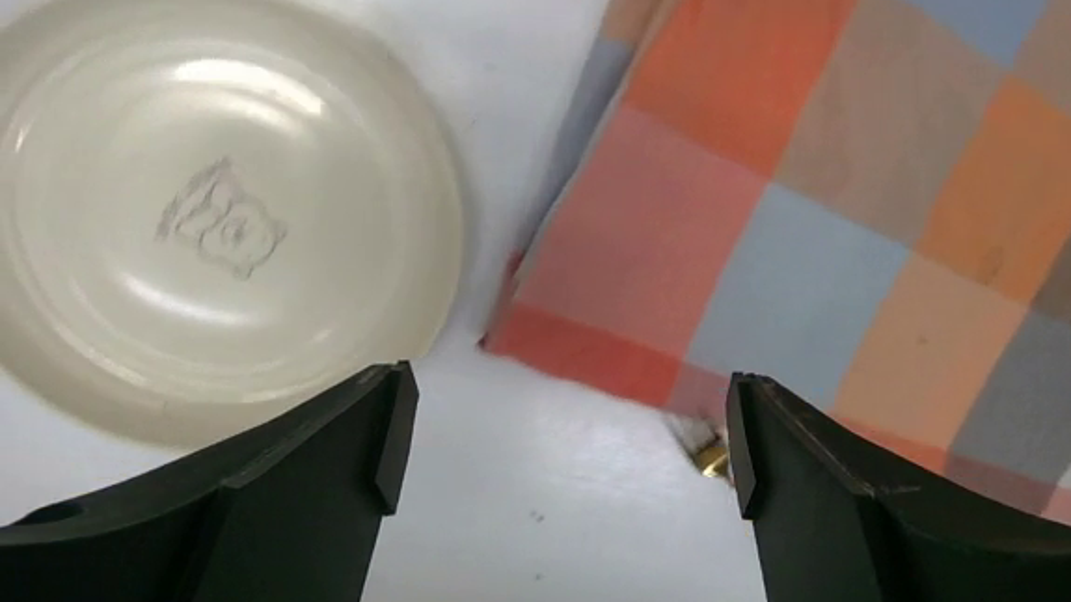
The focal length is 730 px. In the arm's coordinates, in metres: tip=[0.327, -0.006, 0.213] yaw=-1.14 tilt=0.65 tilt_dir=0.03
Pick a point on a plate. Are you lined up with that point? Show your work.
Plate: pixel (205, 205)
Where the gripper would land if lowered vertically: (460, 215)
Gap right in the image ≈ -0.108 m
Gap up in the image ≈ 0.008 m
Image right, in the arm's axes = (cos(yaw), sin(yaw)) = (cos(-1.14), sin(-1.14)) = (0.418, -0.909)
Image up, in the arm's axes = (-sin(yaw), cos(yaw)) = (0.909, 0.418)
Move = gap right * image right + gap up * image up = -0.108 * (0.418, -0.909) + 0.008 * (0.909, 0.418) = (-0.038, 0.102) m
Target = tip + move = (0.327, -0.006) + (-0.038, 0.102) = (0.289, 0.096) m
Length of the move = sqrt((-0.038)^2 + 0.102^2) = 0.109 m
Lined up (within 0.02 m)? 0.109 >= 0.02, so no
